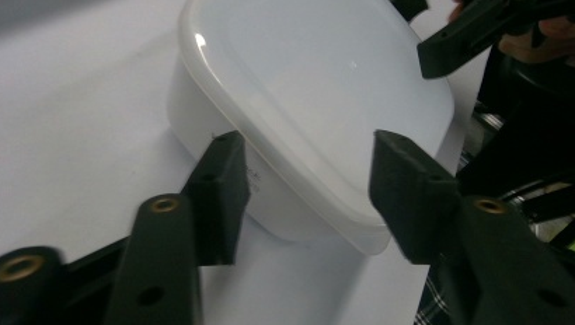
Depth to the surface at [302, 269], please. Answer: Around 15.2 cm.
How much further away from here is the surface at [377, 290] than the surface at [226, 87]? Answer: Around 6.4 cm.
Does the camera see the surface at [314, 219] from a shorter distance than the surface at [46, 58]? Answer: Yes.
